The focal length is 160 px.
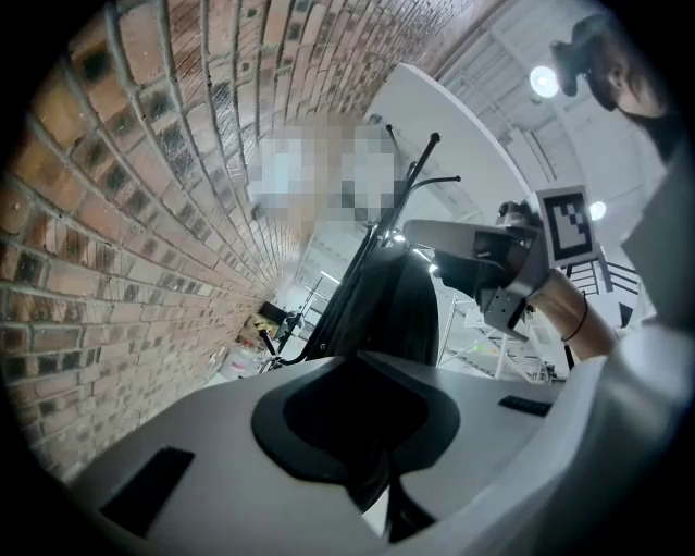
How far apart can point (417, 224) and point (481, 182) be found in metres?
1.798

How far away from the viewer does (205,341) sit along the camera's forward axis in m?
0.808

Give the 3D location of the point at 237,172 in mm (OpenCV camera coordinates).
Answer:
(-318, -304, 374)

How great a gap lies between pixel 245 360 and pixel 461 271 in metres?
2.216

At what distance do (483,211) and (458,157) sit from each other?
674mm

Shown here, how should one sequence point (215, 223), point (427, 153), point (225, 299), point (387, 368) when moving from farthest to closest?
1. point (225, 299)
2. point (215, 223)
3. point (427, 153)
4. point (387, 368)

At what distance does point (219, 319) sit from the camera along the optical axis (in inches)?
34.81

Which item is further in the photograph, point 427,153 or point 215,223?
point 215,223

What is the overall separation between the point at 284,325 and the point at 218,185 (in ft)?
8.029

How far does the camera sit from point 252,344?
1746 millimetres

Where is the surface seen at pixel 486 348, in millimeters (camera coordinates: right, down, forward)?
(1131, 581, 1035)

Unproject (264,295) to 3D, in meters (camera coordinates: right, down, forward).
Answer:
(-1.053, 0.223, 1.961)

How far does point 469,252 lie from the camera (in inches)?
4.94

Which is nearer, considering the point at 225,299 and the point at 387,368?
the point at 387,368

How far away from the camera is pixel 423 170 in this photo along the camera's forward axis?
1410 millimetres

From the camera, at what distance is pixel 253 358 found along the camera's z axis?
1.714 metres

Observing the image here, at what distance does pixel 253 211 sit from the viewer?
1.986 ft

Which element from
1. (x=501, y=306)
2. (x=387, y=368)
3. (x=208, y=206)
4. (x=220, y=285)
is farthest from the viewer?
(x=220, y=285)

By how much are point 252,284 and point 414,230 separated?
1358mm

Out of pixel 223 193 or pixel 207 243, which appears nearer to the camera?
pixel 223 193

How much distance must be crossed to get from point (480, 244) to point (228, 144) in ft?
1.698

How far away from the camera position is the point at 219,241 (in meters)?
0.496

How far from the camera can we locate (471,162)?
42.39 inches
